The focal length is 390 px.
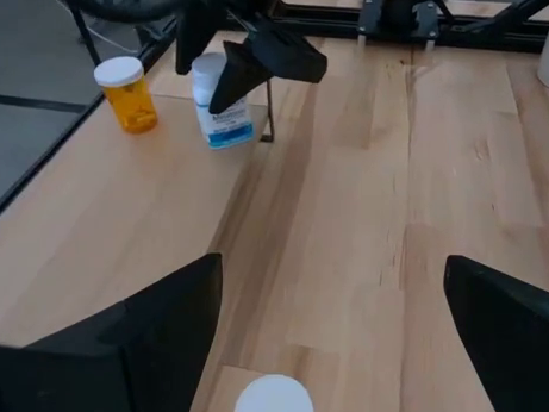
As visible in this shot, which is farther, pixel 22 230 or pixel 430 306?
pixel 22 230

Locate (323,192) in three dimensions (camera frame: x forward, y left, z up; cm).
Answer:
(41.1, -5.3, 1.5)

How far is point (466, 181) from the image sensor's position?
16.00 inches

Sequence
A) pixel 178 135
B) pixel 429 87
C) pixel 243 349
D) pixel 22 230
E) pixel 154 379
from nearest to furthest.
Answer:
pixel 154 379, pixel 243 349, pixel 22 230, pixel 178 135, pixel 429 87

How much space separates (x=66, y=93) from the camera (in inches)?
84.39

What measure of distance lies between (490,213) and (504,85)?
252 mm

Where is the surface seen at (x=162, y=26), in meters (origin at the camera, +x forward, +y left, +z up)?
(0.653, 0.183, 0.297)

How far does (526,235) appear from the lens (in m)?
0.355

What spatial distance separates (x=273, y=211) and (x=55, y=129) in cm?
189.8

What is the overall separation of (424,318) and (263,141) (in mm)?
273

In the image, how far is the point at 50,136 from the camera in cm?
190.2

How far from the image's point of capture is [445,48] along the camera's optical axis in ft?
1.944

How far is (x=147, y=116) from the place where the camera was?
1.387 feet

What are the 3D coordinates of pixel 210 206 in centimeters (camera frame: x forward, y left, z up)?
(35.1, 5.6, -0.1)

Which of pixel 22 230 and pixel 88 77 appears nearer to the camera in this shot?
pixel 22 230

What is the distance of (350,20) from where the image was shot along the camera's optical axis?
0.657 metres

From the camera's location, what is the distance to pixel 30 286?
308 millimetres

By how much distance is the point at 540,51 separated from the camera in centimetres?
56.5

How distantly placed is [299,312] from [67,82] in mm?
2349

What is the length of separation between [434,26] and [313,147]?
31.7 cm

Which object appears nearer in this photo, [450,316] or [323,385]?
[323,385]

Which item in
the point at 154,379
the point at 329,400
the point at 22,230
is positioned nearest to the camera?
the point at 154,379

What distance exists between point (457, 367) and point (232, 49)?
11.94 inches
